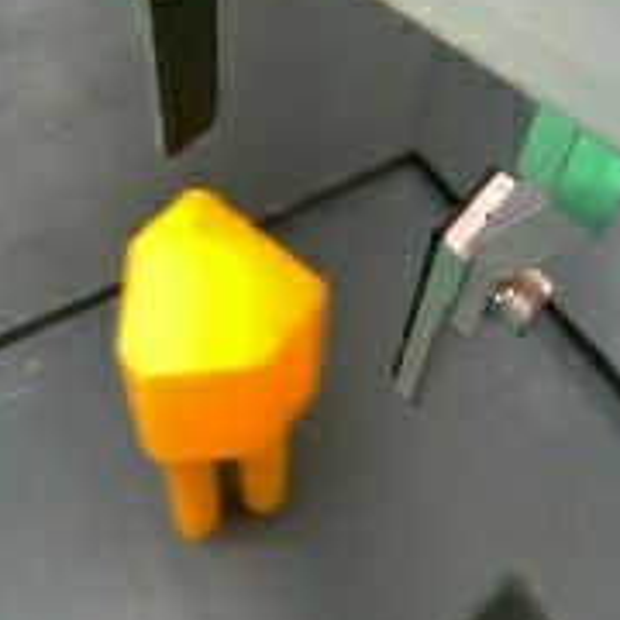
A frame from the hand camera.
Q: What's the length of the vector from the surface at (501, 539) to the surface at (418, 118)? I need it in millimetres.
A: ~225 millimetres
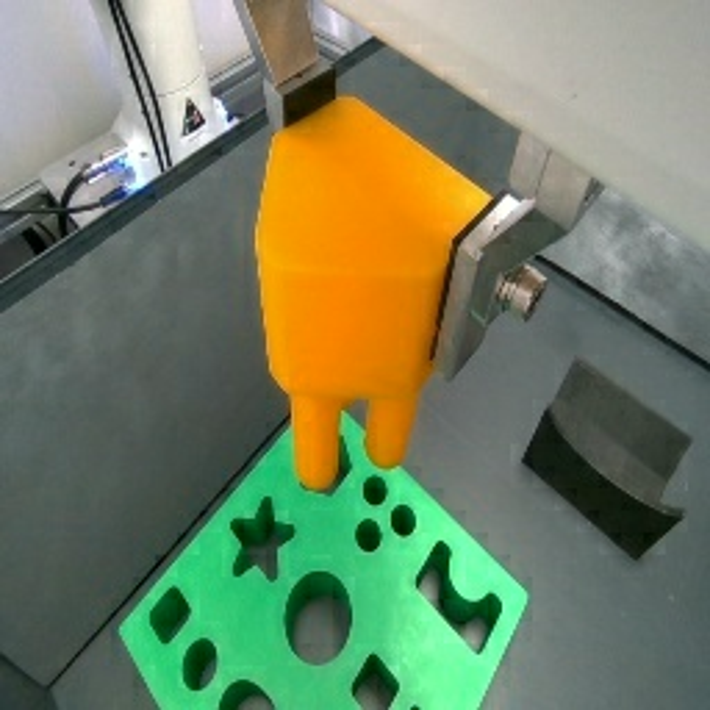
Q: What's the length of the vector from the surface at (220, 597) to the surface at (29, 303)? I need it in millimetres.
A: ~231 millimetres
